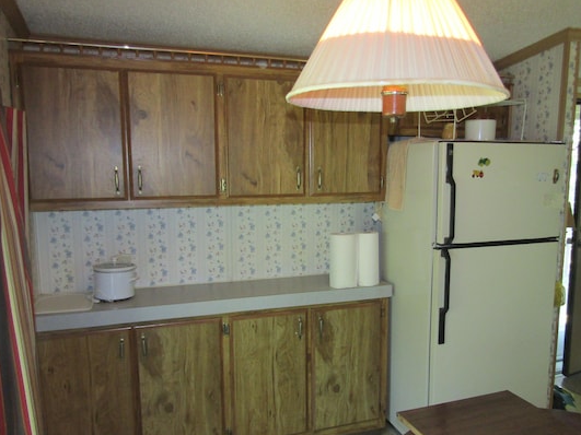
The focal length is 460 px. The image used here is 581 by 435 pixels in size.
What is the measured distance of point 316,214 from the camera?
3082 millimetres

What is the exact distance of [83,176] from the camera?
240 cm

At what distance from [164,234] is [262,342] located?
34.7 inches

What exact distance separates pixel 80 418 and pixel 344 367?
142cm

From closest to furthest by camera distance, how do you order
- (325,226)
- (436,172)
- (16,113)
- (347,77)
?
(347,77)
(16,113)
(436,172)
(325,226)

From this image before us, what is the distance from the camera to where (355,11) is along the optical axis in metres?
0.86

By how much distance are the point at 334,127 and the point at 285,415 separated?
1.71 meters

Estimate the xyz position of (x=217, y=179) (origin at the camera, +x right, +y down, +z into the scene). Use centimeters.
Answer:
(-40, -21, 258)

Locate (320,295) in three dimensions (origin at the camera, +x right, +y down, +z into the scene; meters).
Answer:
(0.17, 0.45, 2.62)

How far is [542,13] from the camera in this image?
2.33 metres

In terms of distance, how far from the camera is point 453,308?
248 cm

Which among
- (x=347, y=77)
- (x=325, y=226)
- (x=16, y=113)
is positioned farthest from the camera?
(x=325, y=226)

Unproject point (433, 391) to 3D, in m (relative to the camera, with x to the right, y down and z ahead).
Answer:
(0.80, 0.97, 2.50)

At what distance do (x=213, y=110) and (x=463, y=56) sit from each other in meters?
1.91

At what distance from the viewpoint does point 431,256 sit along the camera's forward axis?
2.45 meters

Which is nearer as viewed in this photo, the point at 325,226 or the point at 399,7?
the point at 399,7

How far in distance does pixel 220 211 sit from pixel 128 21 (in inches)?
44.7

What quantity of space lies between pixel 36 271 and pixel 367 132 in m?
2.04

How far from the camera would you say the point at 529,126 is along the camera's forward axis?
296 centimetres

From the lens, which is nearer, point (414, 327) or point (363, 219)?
point (414, 327)

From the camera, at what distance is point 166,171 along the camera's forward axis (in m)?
2.51

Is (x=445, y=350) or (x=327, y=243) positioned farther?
(x=327, y=243)

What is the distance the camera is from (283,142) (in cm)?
267
